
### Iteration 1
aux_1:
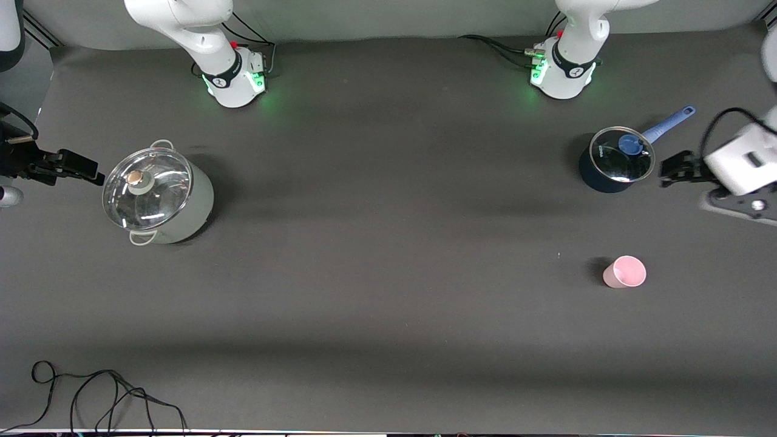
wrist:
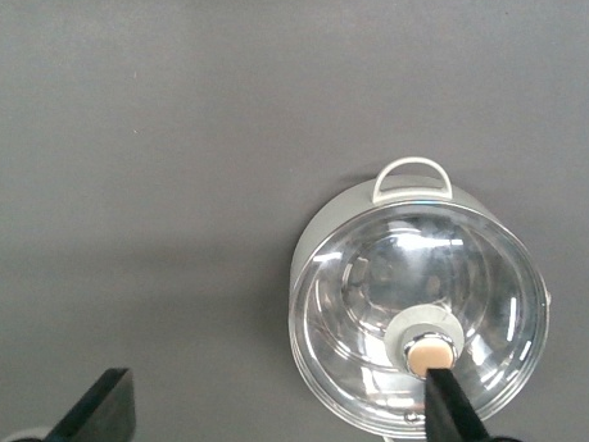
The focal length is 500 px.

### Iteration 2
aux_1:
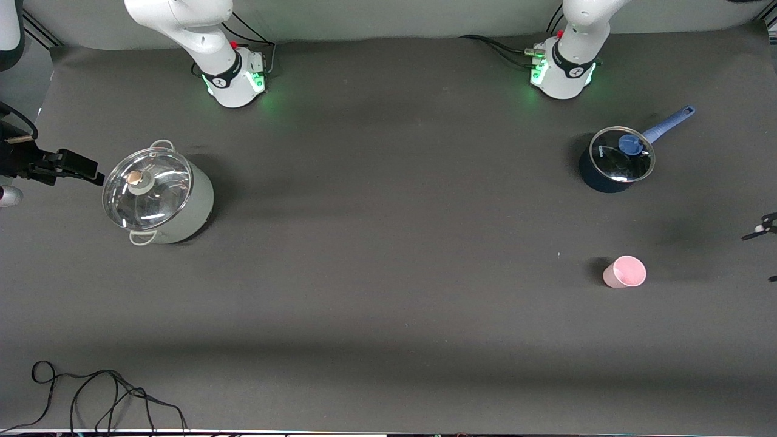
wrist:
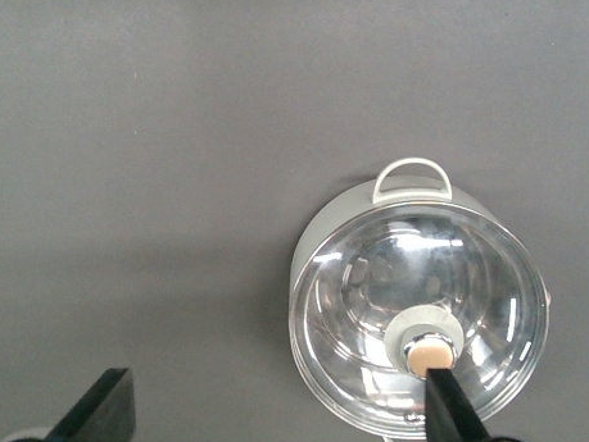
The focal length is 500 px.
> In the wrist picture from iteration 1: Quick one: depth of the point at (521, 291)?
469 millimetres
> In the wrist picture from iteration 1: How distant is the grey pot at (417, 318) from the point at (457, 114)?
245 millimetres
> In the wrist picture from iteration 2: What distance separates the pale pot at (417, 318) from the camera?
418 millimetres
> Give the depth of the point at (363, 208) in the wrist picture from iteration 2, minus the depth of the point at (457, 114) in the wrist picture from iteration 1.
-89 millimetres
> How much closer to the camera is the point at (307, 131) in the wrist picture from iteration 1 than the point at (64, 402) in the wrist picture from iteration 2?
97 millimetres
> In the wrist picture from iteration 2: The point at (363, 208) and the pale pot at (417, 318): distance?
107 millimetres
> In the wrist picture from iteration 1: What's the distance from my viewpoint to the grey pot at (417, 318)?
417 millimetres
